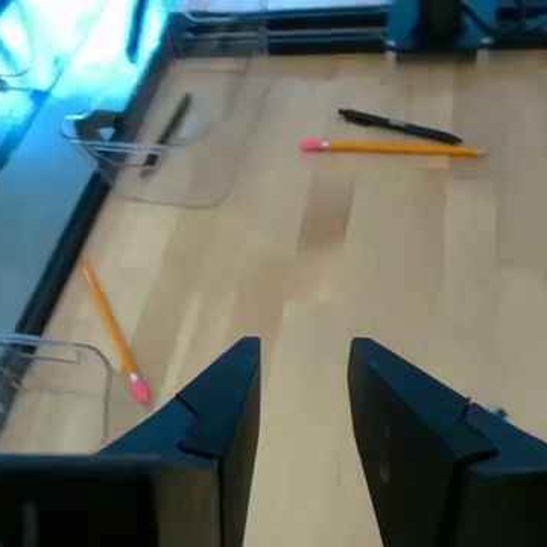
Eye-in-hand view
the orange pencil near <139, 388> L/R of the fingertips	left
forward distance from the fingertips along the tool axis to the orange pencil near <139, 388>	29.2 cm
